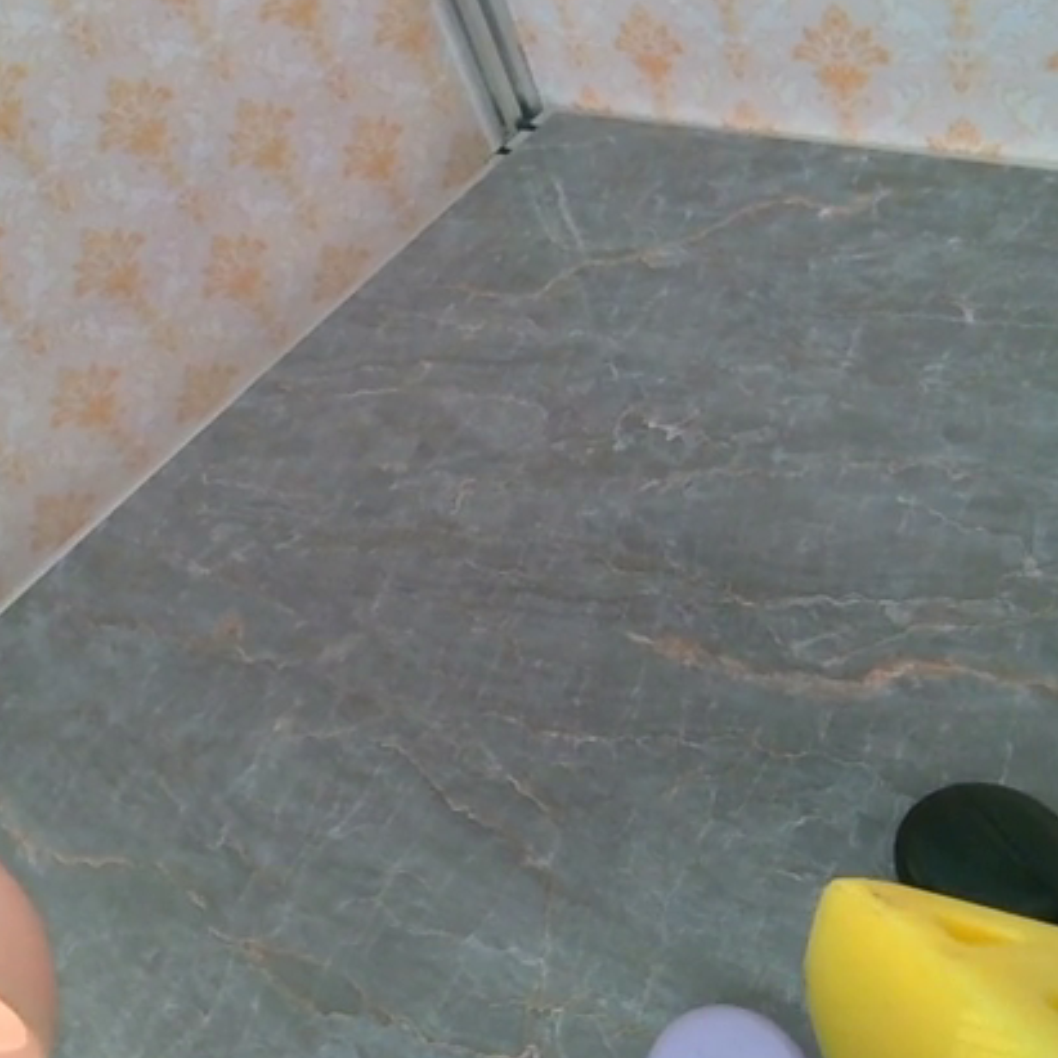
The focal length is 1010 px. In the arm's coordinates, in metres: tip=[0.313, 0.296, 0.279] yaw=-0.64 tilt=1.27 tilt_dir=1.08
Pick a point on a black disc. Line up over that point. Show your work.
Black disc: pixel (987, 845)
Going straight down, the gripper lands: below the image
Error right in the image ≈ 0.081 m
Error up in the image ≈ 0.104 m
Image right, in the arm's axes = (cos(yaw), sin(yaw)) = (cos(-0.64), sin(-0.64)) = (0.802, -0.597)
Image up, in the arm's axes = (-sin(yaw), cos(yaw)) = (0.597, 0.802)
Move = error right · image right + error up · image up = 0.081 · (0.802, -0.597) + 0.104 · (0.597, 0.802) = (0.127, 0.035) m
Goal = tip + move = (0.313, 0.296) + (0.127, 0.035) = (0.440, 0.331) m
Length of the move = √(0.127² + 0.035²) = 0.132 m
Lined up already (within 0.02 m)? 0.132 ≥ 0.02, so no
